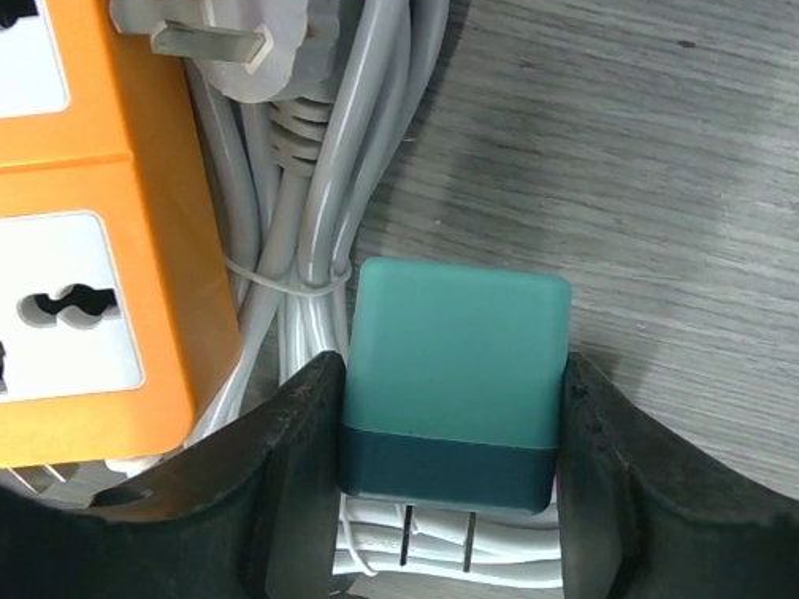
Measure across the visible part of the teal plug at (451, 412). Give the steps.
Physical size ≈ 4.4 cm
Edge pixels: (441, 508), (468, 267)
Size in the image = √((468 − 441)² + (508 − 267)²) = 243 px
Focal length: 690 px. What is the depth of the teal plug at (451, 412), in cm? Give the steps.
Distance from the camera = focal length × physical size / size in the image = 690 × 4.4 / 243 = 12.5 cm
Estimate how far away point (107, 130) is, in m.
0.109
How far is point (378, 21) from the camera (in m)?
0.118
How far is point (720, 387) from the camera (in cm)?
18.3
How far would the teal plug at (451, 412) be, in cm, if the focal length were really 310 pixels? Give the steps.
Distance from the camera = focal length × physical size / size in the image = 310 × 4.4 / 243 = 5.6 cm
